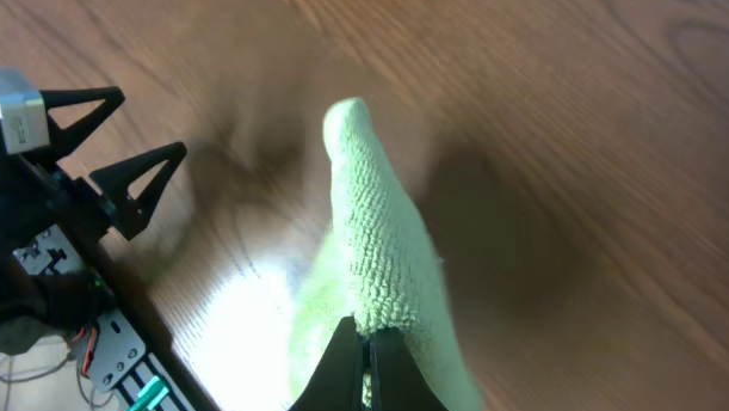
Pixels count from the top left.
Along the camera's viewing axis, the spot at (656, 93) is 0.395 m out.
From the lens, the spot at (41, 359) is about 0.428 m away.
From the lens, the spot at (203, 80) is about 0.475 m away.
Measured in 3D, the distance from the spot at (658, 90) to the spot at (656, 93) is 0.004 m.
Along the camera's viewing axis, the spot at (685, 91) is 0.392 m out.
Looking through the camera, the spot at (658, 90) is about 0.396 m away.
